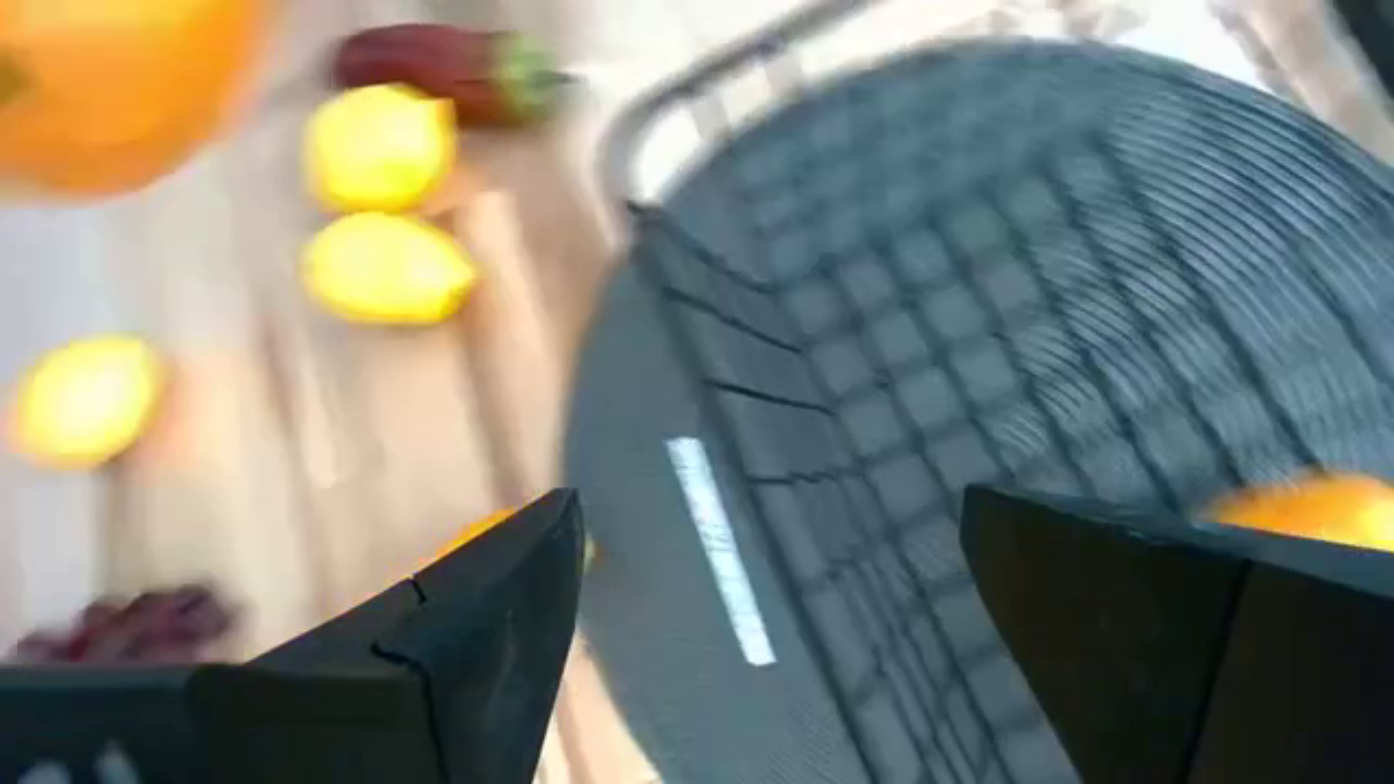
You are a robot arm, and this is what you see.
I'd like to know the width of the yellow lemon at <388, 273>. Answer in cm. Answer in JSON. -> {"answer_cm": 4.7}
